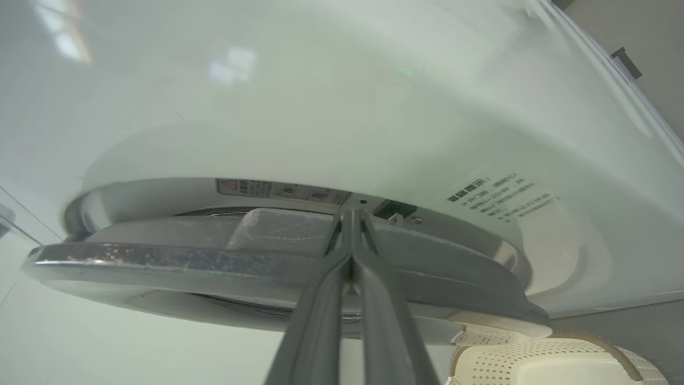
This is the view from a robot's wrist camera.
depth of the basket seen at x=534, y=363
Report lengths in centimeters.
About 44.4 centimeters

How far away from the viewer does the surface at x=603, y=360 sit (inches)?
About 14.2 inches

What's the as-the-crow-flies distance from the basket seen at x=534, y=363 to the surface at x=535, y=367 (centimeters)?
About 0.6 centimeters

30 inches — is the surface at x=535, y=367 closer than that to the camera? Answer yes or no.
Yes

